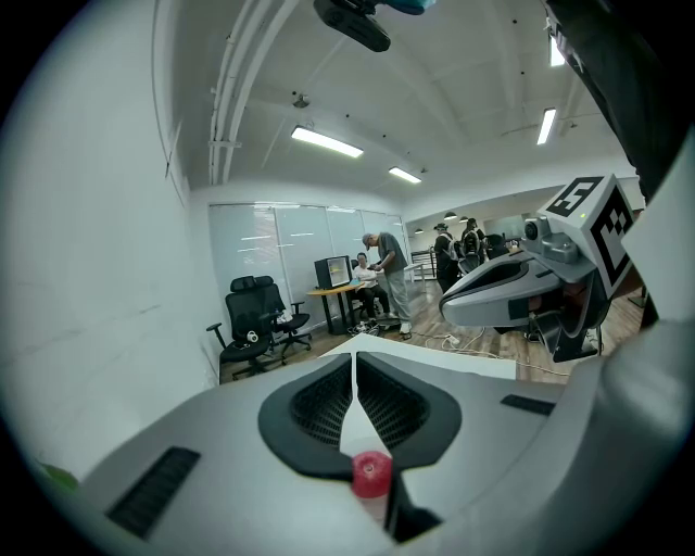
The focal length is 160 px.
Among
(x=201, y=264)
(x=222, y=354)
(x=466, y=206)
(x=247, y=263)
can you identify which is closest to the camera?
(x=222, y=354)

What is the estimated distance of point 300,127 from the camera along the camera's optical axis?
1.503m

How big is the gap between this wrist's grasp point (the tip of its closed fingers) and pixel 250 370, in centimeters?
205.4

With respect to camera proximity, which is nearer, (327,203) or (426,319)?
(426,319)

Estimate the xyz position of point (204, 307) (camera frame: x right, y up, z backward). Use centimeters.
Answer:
(-193.1, -42.0, -174.0)

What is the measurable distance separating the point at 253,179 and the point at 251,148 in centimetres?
64.1

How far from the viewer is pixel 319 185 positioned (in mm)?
3143

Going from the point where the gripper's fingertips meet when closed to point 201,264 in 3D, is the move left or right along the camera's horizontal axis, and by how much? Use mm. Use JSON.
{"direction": "left", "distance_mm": 1989}

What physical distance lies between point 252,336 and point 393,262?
199.8 cm

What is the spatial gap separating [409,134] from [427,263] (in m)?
3.673

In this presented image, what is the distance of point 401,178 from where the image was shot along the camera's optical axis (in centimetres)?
432.4

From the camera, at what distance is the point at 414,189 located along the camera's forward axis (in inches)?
182.00

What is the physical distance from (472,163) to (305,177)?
428.1cm

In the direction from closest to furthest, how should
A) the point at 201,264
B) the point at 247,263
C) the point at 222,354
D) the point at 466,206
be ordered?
the point at 222,354 < the point at 201,264 < the point at 247,263 < the point at 466,206

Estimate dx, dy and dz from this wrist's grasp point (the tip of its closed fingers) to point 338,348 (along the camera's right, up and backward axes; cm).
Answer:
(-5.4, -24.2, -52.9)

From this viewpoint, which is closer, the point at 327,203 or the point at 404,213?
the point at 327,203

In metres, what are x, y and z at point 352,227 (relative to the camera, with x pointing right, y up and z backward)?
(0.067, 1.132, -3.671)

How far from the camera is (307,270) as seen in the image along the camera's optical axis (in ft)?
9.556

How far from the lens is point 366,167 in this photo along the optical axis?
3618mm

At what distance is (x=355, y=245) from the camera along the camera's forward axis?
12.135 ft

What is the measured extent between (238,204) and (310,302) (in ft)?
6.662

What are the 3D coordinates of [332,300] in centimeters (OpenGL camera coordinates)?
(-32.9, -47.2, -319.1)

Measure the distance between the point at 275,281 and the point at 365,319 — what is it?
5.398ft

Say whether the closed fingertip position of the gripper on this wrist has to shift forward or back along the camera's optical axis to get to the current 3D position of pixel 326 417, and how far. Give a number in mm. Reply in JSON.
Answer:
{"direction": "back", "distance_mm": 41}

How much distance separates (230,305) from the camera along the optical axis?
5.584 ft

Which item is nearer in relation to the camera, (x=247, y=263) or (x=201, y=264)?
(x=201, y=264)

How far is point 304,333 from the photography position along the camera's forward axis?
247.5 cm
